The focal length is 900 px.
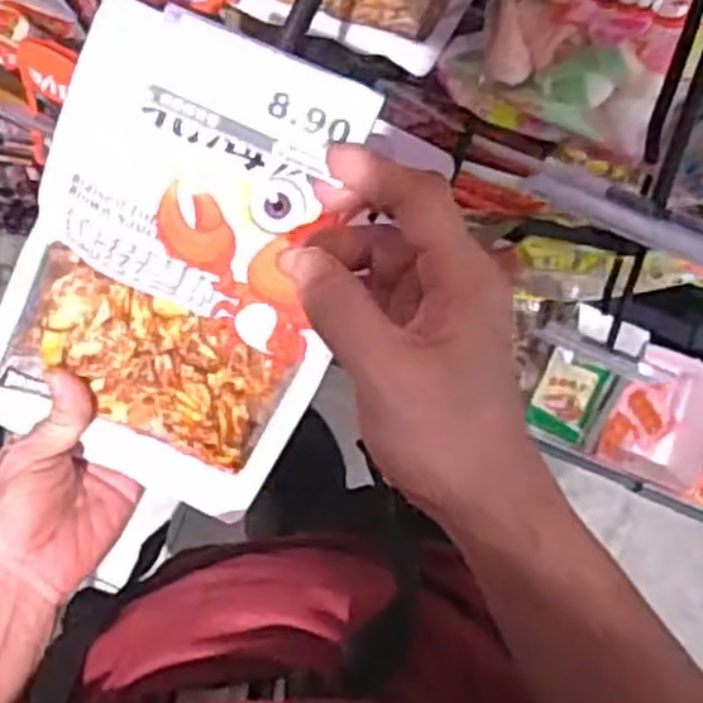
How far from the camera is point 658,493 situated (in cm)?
126.2

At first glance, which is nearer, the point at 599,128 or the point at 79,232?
the point at 79,232

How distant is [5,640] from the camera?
0.447 m

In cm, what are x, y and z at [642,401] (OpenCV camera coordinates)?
(36.8, 5.9, 125.2)

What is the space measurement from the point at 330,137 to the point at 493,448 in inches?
5.40

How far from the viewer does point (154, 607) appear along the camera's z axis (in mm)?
437

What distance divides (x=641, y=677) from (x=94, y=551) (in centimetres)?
27.0

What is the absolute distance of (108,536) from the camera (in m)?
0.487

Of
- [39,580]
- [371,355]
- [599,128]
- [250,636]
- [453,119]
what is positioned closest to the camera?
[371,355]

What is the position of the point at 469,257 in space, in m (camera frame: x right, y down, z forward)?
(0.040, -0.034, 0.326)

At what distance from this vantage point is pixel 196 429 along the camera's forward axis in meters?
0.497

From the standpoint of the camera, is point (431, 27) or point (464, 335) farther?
point (431, 27)

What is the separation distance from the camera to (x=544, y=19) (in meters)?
0.571

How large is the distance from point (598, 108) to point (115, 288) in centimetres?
35.0

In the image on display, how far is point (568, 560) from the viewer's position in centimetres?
33.8

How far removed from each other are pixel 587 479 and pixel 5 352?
43.04 inches

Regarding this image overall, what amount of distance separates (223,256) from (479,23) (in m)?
0.290

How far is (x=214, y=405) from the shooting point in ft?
1.614

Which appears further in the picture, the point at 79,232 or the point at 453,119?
the point at 453,119

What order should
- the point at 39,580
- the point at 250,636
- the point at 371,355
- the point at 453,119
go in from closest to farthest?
the point at 371,355 → the point at 250,636 → the point at 39,580 → the point at 453,119

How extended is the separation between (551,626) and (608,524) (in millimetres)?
1103

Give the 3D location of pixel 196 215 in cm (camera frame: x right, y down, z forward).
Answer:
(-7.4, -6.5, 42.1)

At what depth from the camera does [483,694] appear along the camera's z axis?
1.372 feet
